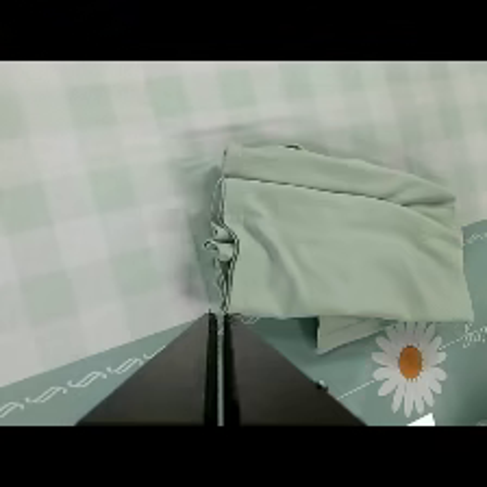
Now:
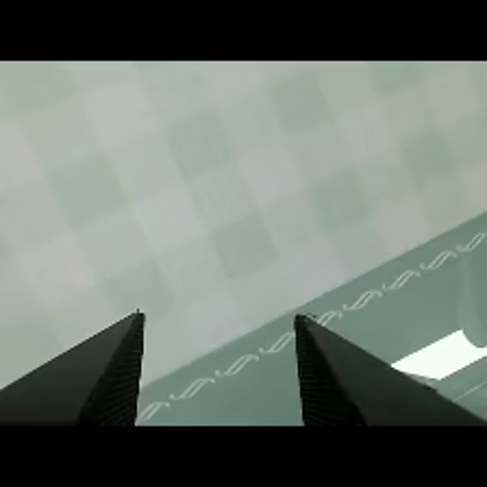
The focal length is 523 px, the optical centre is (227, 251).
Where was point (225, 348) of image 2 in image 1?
[188, 324]
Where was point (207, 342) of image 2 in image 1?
[177, 317]
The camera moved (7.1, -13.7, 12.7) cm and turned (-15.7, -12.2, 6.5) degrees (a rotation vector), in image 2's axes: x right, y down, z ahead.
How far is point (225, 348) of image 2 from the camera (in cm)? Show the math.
Same point in image 1: (188, 324)
Lens distortion: small
With the camera's turn undone = (188, 324) rotated by (15.7, 12.2, -6.5) degrees = (301, 177)
Shift in y = 177 - 348 = -171 px
Pixels from centre = 177 - 251 = -74 px
Depth = (focal length × move down - pixels from centre × move ahead) / shift = (523 × (-13.7) - (-74) × 12.7) / (-171) = (-7165.1 - (-939.8)) / (-171) = -6225.3 / (-171) = 36.4 cm
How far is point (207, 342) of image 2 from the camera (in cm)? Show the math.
Same point in image 1: (177, 317)
Lens distortion: small
With the camera's turn undone = (177, 317) rotated by (15.7, 12.2, -6.5) degrees = (289, 171)
Shift in y = 171 - 342 = -171 px
Pixels from centre = 171 - 251 = -80 px
Depth = (focal length × move down - pixels from centre × move ahead) / shift = (523 × (-13.7) - (-80) × 12.7) / (-171) = (-7165.1 - (-1016)) / (-171) = -6149.1 / (-171) = 36.0 cm
